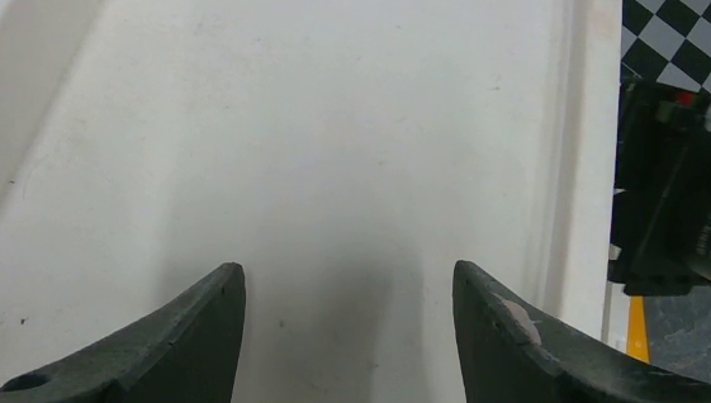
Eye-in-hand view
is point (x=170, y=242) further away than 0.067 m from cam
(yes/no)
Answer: Yes.
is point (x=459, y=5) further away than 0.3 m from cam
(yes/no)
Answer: No.
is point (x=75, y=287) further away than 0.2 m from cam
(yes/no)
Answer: No.
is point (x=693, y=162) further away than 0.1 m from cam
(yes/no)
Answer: Yes.
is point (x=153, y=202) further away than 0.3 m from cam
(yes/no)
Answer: No.
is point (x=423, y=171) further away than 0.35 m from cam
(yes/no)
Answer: No.
